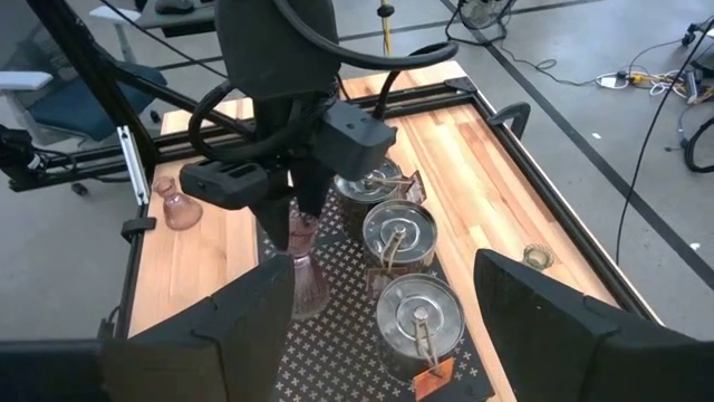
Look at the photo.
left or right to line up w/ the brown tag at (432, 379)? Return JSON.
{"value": "right"}
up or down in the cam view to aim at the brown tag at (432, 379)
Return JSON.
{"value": "down"}
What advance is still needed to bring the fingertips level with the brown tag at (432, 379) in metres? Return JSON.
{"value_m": 0.130}
